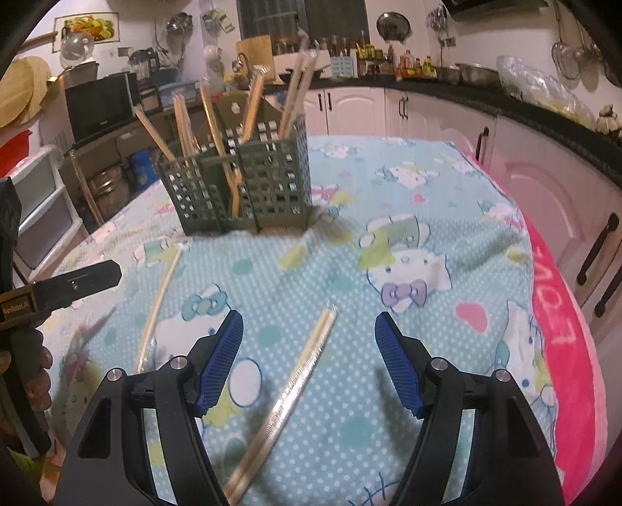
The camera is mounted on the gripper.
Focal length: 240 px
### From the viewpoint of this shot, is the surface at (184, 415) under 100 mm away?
yes

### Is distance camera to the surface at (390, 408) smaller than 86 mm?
no

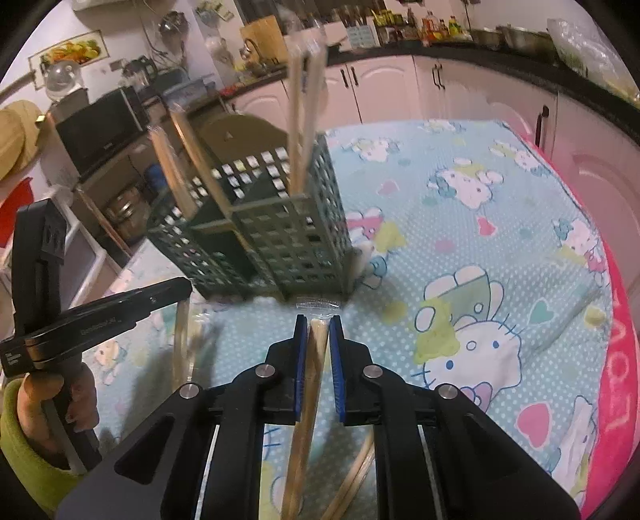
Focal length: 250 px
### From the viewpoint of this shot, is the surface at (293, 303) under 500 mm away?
yes

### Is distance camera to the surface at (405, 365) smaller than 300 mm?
yes

